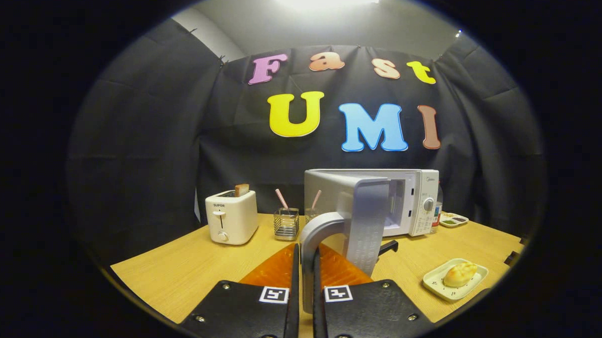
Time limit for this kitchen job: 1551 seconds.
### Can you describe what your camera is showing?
My gripper is at the handle of an open microwave on a wooden table, with a toaster, a wire basket and a dish of food nearby, and colorful letters on a dark curtain behind.

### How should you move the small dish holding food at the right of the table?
Keep it level and grip gently.

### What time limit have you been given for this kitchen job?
The time limit is 1551 seconds.

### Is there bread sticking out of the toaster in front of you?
Yes, there is.

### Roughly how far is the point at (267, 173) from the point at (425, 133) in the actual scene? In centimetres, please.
Approximately 89.9 cm.

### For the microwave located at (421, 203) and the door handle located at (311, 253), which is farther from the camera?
That's the microwave.

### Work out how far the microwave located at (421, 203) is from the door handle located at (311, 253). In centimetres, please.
My estimate is 42.3 cm.

